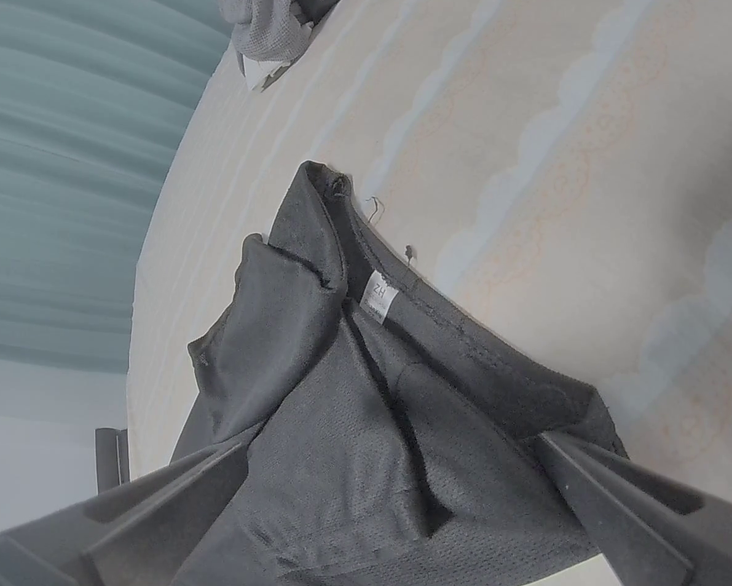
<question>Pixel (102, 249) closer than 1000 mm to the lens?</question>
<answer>no</answer>
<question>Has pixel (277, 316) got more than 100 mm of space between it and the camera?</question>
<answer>yes</answer>
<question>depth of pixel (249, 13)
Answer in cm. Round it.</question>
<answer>26 cm</answer>
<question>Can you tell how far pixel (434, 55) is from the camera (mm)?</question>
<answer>151 mm</answer>
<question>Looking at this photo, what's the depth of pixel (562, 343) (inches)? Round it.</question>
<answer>3 in</answer>
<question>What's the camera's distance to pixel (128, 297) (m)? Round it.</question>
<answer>1.79 m</answer>
